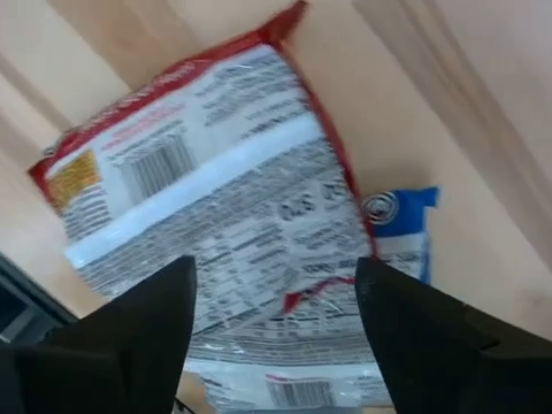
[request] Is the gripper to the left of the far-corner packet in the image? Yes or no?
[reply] no
